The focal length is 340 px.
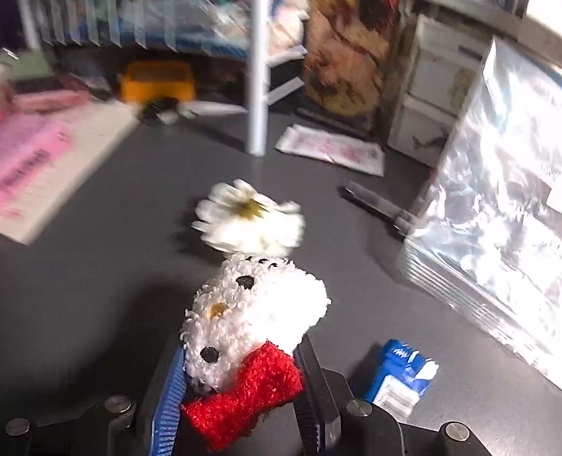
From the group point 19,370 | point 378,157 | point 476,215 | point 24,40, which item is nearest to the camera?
point 19,370

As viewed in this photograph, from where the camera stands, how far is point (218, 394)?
0.095 m

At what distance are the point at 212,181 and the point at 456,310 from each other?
0.185 m

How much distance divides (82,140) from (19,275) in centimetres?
14.9

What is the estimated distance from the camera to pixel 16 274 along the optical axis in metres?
0.165

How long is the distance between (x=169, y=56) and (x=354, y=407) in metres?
0.396

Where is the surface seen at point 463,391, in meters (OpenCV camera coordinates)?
(0.102, 0.083, 0.148)

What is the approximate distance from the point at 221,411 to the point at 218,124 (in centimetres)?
26.0

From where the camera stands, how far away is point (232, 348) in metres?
0.101

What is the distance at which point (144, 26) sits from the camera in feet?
0.800

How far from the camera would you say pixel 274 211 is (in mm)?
187

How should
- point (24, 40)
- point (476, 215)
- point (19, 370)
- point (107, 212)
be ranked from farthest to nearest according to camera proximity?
point (24, 40), point (107, 212), point (476, 215), point (19, 370)

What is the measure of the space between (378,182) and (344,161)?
32mm

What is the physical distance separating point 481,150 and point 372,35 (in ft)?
0.439

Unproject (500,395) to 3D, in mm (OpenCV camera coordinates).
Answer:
(130, 90, 146)

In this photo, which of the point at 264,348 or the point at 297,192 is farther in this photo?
the point at 297,192

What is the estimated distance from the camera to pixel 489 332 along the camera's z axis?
0.568 ft

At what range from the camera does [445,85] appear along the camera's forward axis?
0.232 meters

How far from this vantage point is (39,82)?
262 mm

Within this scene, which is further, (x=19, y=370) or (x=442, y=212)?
(x=442, y=212)

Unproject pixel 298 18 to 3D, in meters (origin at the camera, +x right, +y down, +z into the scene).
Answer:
(0.021, -0.180, 0.252)

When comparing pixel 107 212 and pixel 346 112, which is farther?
pixel 346 112

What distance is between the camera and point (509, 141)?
0.579ft
